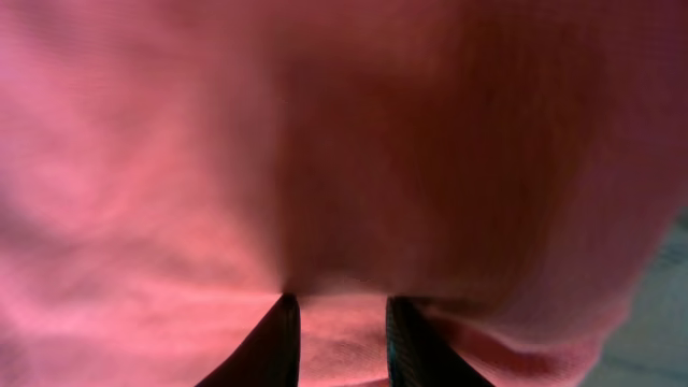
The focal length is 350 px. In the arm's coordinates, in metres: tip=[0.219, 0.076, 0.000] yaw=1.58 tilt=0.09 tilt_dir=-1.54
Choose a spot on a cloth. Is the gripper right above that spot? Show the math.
Cloth: at (347, 152)
Going straight down, the gripper lands at: (342, 301)
Gap right in the picture ~ 0.001 m
Gap up in the picture ~ 0.045 m
Picture right, in the arm's axes = (cos(yaw), sin(yaw)) = (cos(1.58), sin(1.58)) = (-0.009, 1.000)
Picture up, in the arm's axes = (-sin(yaw), cos(yaw)) = (-1.000, -0.009)
Move = gap right * picture right + gap up * picture up = 0.001 * (-0.009, 1.000) + 0.045 * (-1.000, -0.009) = (-0.045, 0.001) m
Target = tip + move = (0.219, 0.076) + (-0.045, 0.001) = (0.174, 0.077) m
Distance to move = sqrt((-0.045)**2 + 0.001**2) = 0.045 m
Lined up (within 0.02 m)? 0.045 >= 0.02, so no
